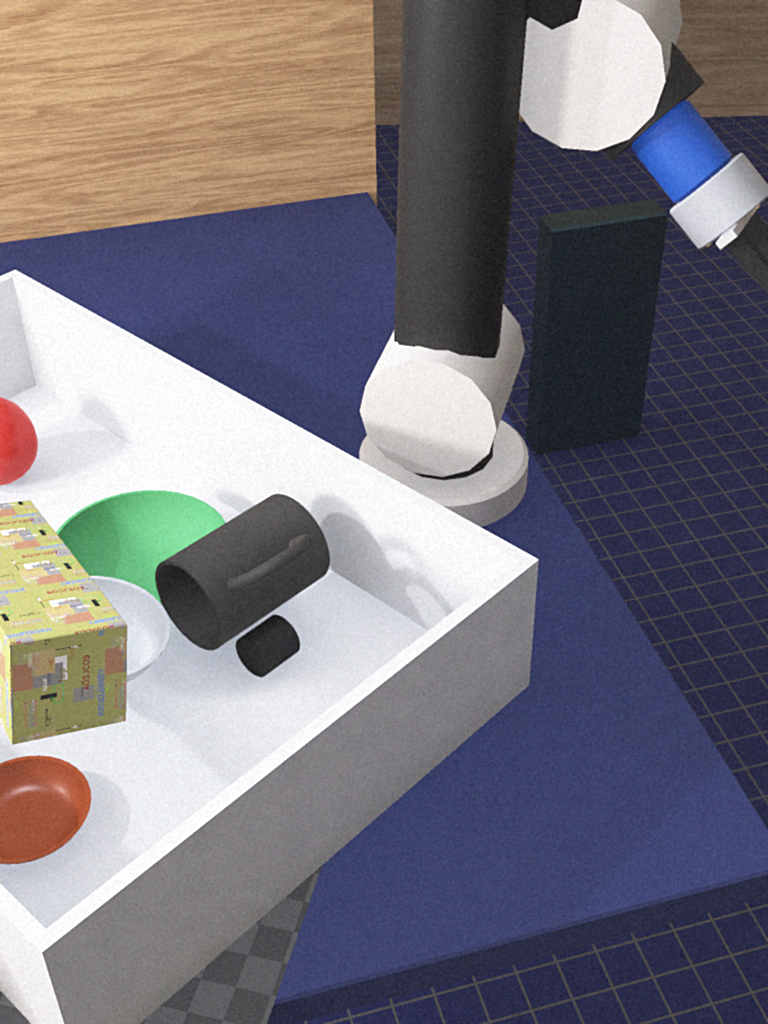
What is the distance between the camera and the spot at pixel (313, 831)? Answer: Looks like 0.812 m.
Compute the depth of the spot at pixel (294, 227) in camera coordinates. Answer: About 1.524 m.
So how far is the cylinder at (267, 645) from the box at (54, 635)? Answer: Roughly 0.225 m.
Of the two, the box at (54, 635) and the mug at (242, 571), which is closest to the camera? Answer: Looks like the box.
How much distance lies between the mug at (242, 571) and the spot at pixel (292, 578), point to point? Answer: roughly 0.044 m
